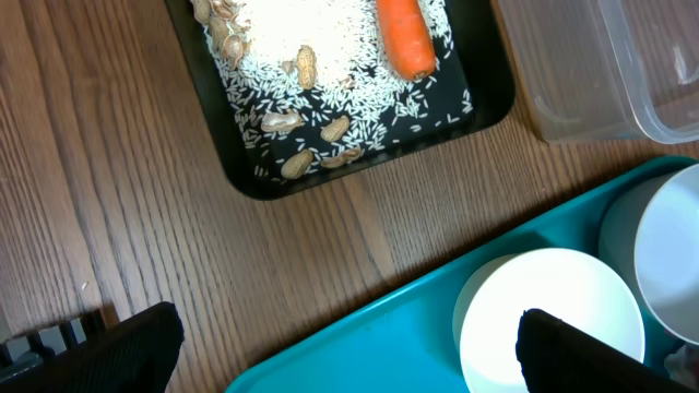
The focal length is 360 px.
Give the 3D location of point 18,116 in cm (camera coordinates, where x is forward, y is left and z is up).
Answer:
(23.7, 22.5, 5.5)

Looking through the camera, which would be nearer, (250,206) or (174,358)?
(174,358)

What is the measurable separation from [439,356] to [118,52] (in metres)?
0.313

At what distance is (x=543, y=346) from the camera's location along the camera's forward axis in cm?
8.3

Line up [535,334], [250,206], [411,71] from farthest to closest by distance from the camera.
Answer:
1. [250,206]
2. [411,71]
3. [535,334]

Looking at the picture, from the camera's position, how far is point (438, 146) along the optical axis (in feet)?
0.855

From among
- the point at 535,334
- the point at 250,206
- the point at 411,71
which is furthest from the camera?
the point at 250,206

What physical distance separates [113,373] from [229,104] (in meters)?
0.205

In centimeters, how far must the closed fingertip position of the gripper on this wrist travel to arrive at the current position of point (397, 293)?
16.3

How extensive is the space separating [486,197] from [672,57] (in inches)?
7.29

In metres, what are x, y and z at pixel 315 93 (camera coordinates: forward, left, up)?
(0.248, 0.025, 0.073)

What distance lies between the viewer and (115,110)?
242mm

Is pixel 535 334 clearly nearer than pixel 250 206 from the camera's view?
Yes

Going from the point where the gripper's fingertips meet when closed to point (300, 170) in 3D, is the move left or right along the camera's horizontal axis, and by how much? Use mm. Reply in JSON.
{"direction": "left", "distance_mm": 34}

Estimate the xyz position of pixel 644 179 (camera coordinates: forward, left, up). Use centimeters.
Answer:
(26.2, -21.9, 1.3)

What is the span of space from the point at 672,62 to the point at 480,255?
8.49 inches

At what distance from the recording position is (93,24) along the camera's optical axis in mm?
240

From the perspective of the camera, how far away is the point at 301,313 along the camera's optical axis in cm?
25.5

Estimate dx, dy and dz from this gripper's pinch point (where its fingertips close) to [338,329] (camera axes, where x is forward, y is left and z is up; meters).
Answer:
(0.154, 0.008, -0.059)

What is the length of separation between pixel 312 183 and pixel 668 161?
26.4 cm

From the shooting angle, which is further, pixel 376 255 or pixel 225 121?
pixel 376 255

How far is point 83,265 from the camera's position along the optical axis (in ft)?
0.794

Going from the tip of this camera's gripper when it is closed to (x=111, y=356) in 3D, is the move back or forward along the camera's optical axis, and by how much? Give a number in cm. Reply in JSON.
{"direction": "back", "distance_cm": 2.7}

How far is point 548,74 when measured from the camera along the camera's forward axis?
235 millimetres

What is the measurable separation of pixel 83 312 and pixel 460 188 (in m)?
0.280

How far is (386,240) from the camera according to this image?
258mm

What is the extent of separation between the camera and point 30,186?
0.238 metres
